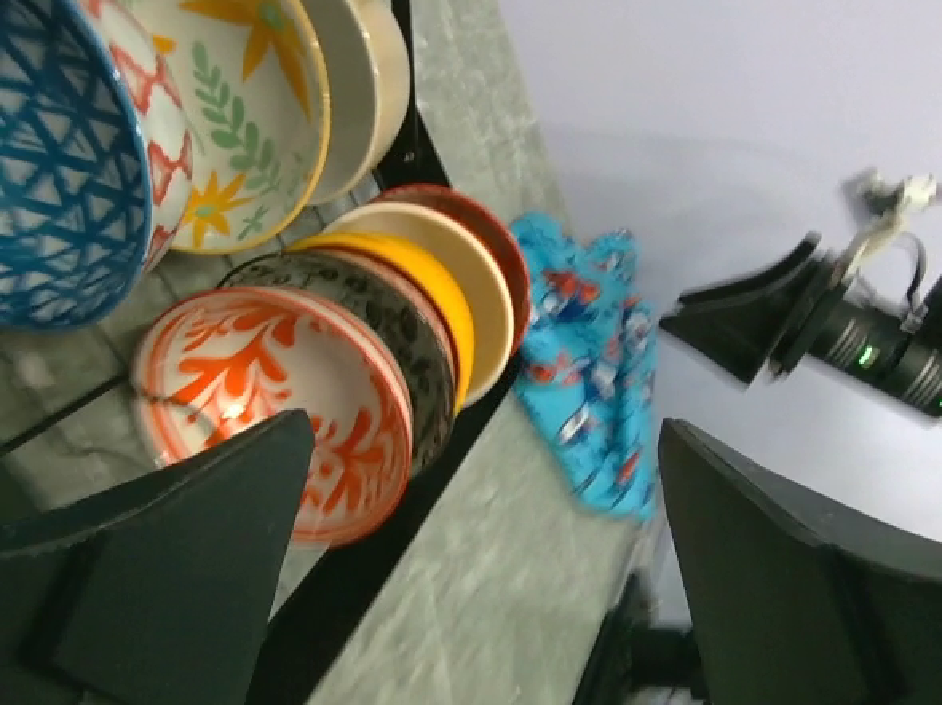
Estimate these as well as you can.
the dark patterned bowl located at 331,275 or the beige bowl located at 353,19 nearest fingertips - The dark patterned bowl
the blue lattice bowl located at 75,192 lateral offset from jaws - Left: 15cm
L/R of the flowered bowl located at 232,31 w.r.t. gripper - Left
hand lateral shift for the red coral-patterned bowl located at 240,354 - Left: 11cm
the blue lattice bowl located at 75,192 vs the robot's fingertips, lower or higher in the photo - Higher
